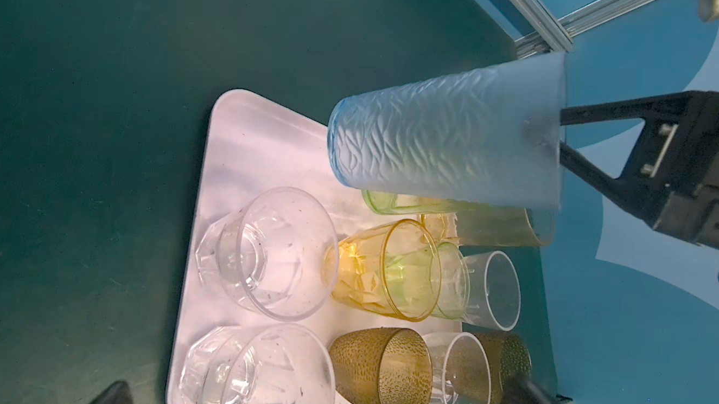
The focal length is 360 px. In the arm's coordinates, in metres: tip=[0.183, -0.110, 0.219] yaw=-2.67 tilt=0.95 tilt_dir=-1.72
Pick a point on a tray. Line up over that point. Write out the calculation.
Tray: at (248, 141)
Going straight down, the gripper lands at: (119, 329)
Offset right in the picture ≈ 0.087 m
Offset up in the picture ≈ 0.144 m
Picture right, in the arm's axes = (cos(yaw), sin(yaw)) = (cos(-2.67), sin(-2.67)) = (-0.891, -0.454)
Picture up, in the arm's axes = (-sin(yaw), cos(yaw)) = (0.454, -0.891)
Move = offset right · picture right + offset up · picture up = 0.087 · (-0.891, -0.454) + 0.144 · (0.454, -0.891) = (-0.012, -0.168) m
Goal = tip + move = (0.183, -0.110) + (-0.012, -0.168) = (0.171, -0.278) m
Length of the move = √((-0.012)² + (-0.168)²) = 0.168 m
Lined up already (within 0.02 m)? 0.168 ≥ 0.02, so no
